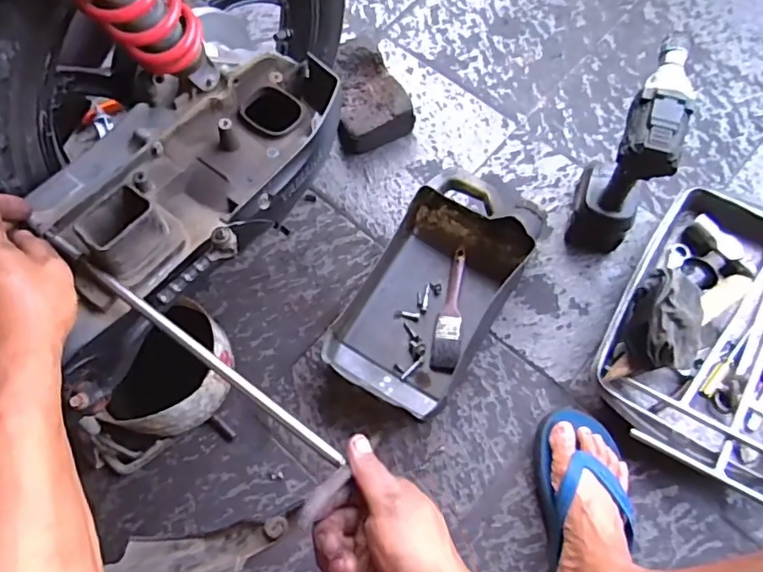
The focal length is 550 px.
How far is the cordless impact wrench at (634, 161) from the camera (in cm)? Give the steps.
Opposite edges: (689, 44), (567, 243)
Real span across the line of sight: about 29.5 cm
Apparent span = sqrt((689 - 567)^2 + (243 - 44)^2) = 233 px
Depth = focal length * real span / apparent span = 550 * 29.5 / 233 = 69.6 cm
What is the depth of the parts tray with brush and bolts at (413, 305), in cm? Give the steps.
Opposite edges: (495, 188), (372, 394)
Real span across the line of sight: about 32.1 cm
Apparent span = sqrt((495 - 372)^2 + (394 - 188)^2) = 240 px
Depth = focal length * real span / apparent span = 550 * 32.1 / 240 = 73.6 cm
